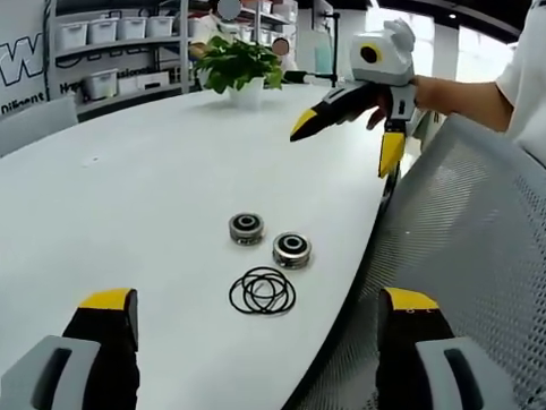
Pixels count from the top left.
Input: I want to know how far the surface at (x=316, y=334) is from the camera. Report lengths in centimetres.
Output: 18.9 cm
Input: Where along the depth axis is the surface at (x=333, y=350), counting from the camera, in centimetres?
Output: 18.0 cm
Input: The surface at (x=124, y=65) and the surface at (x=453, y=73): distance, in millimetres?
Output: 6116 mm
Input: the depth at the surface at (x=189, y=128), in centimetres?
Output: 66.9 cm
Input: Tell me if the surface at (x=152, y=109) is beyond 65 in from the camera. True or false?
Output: false
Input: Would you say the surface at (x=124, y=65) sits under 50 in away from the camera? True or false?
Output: false
